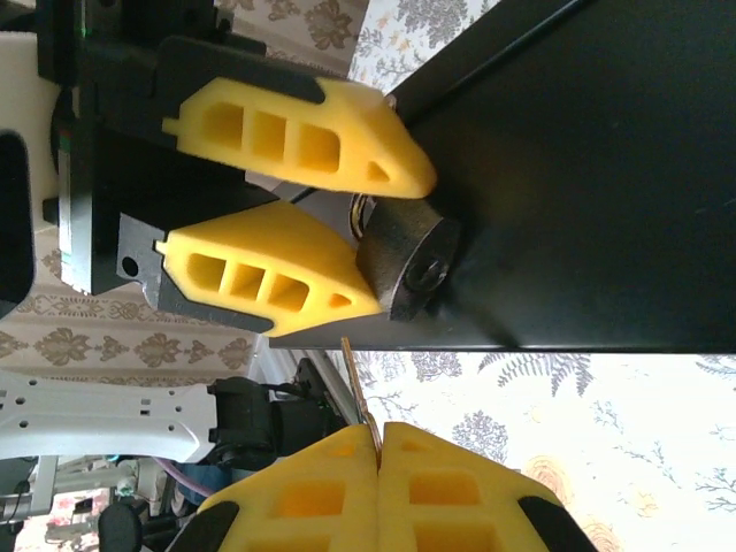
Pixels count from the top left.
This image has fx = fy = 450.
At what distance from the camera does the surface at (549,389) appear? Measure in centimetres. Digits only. 28.8
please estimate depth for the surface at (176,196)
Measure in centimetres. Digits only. 14.6
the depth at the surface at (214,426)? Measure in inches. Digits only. 16.8
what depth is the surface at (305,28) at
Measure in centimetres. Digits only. 63.6
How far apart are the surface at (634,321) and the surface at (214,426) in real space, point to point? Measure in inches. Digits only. 16.7
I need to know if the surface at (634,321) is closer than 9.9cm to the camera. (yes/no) Yes
